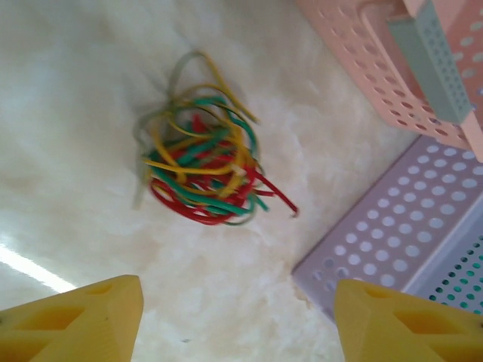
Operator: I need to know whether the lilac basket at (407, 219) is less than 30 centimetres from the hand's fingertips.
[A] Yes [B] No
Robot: A
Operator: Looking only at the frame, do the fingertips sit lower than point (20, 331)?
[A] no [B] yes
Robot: A
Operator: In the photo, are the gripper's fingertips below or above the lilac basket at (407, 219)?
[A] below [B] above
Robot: A
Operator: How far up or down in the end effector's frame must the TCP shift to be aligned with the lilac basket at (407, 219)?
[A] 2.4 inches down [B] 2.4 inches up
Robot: A
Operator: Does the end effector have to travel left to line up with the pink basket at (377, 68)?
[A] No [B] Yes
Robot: A
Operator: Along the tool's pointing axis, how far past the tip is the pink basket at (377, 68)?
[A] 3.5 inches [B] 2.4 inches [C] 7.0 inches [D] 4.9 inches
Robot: D
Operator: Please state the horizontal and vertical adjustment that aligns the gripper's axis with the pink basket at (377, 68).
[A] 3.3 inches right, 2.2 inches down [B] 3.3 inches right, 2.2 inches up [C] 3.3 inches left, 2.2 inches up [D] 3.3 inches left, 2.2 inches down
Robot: B
